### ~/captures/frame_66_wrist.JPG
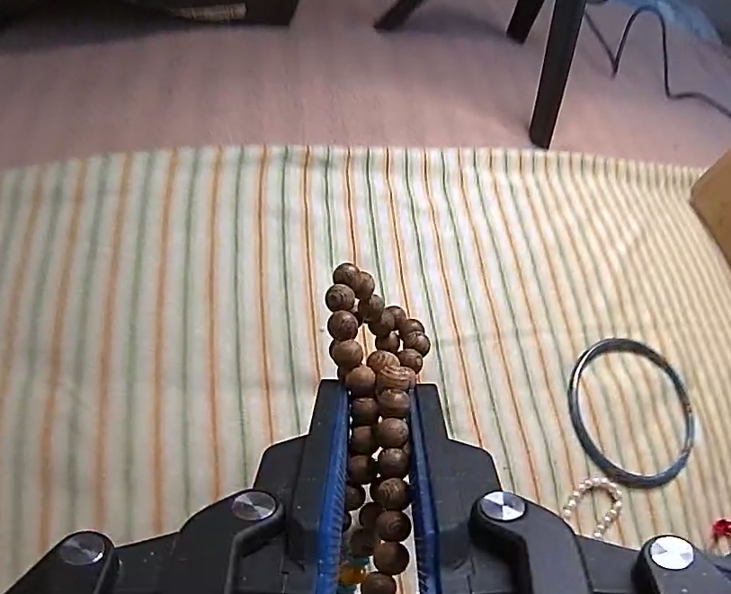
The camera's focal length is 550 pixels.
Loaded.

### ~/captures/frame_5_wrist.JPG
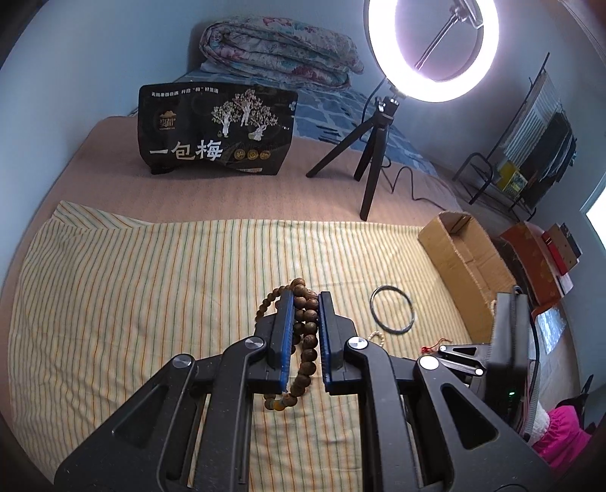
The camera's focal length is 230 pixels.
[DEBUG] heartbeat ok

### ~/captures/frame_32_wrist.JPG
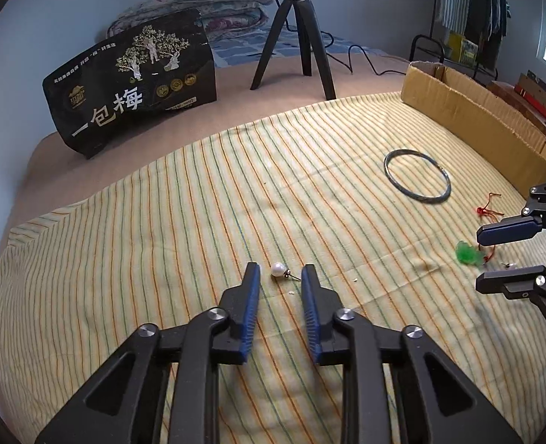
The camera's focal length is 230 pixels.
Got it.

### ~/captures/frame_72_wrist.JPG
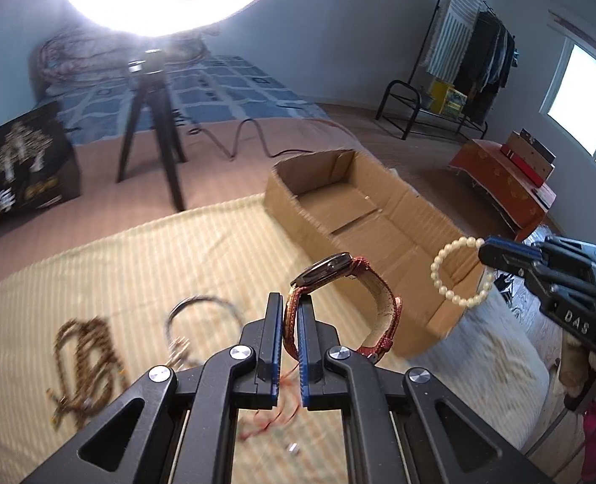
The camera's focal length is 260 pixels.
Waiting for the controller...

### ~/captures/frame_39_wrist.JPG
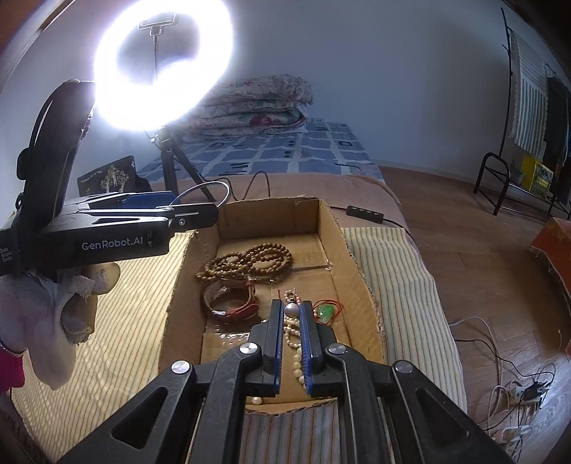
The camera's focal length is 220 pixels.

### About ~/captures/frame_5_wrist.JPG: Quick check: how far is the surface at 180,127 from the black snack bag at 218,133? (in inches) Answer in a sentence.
The surface at 180,127 and the black snack bag at 218,133 sit about 2.2 inches from each other.

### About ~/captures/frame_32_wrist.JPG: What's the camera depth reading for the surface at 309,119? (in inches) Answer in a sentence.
The surface at 309,119 sits 9.3 inches from the camera.

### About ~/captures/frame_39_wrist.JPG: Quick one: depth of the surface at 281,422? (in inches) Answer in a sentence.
The range from the camera to the surface at 281,422 is 6.0 inches.

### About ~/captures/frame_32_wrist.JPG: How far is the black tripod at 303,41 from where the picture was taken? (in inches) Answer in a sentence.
The black tripod at 303,41 lies at roughly 11.1 inches from the camera.

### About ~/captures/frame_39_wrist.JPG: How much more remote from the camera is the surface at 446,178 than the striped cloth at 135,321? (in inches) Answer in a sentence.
The camera's distance to the surface at 446,178 is greater than its distance to the striped cloth at 135,321 by 46.5 inches.

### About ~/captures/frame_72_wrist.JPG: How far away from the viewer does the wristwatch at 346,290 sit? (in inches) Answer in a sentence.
From the lens, the wristwatch at 346,290 is about 10.3 inches away.

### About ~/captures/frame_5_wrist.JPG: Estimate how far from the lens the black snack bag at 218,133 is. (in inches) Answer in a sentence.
The black snack bag at 218,133 lies at roughly 11.4 inches from the camera.

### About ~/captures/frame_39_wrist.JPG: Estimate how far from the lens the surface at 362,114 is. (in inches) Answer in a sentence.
The z-distance from the camera to the surface at 362,114 is 50.7 inches.

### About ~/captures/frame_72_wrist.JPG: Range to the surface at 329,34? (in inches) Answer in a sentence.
From where the picture was taken, the surface at 329,34 is about 53.1 inches away.

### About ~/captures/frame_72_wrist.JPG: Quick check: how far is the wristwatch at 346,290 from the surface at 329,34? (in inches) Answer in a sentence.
The segment joining the wristwatch at 346,290 and the surface at 329,34 has a length of 71.9 inches.

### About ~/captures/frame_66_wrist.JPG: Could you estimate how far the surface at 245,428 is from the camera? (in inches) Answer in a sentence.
The camera is separated from the surface at 245,428 by 7.0 inches.

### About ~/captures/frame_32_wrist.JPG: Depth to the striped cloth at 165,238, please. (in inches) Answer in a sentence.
The depth at the striped cloth at 165,238 is 6.0 inches.

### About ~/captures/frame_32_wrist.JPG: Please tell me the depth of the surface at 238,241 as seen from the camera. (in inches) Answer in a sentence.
The picture puts the surface at 238,241 at a depth of 5.9 inches.

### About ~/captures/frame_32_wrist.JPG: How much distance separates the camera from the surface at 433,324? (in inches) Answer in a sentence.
Looking through the camera, the surface at 433,324 is about 4.2 inches away.

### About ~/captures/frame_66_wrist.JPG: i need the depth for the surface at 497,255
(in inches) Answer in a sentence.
Looking through the camera, the surface at 497,255 is about 9.7 inches away.

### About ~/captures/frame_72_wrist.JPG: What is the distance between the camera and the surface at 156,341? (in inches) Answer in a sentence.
The camera is separated from the surface at 156,341 by 7.6 inches.

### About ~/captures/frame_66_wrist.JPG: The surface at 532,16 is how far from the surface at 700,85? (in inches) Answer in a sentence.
Measured in 3D, the distance from the surface at 700,85 to the surface at 532,16 is 8.9 inches.

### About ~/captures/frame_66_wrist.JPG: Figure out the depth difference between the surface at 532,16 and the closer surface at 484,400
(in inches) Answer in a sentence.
The camera's distance to the surface at 532,16 is greater than its distance to the surface at 484,400 by 5.6 inches.

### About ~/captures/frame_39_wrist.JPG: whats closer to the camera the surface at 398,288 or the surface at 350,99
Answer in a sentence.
The nearer to the camera, of the surface at 398,288 and the surface at 350,99, is the surface at 398,288.

